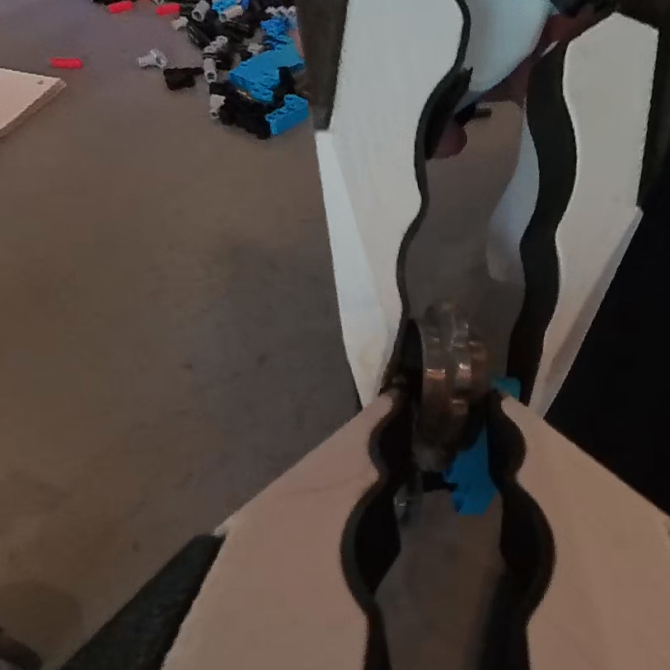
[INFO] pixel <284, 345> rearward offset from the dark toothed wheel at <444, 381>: 15.1 cm.
